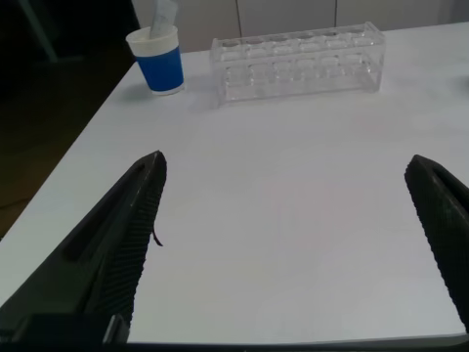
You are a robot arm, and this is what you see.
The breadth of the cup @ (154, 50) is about 2.5 in.
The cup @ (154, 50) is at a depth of 18.3 in.
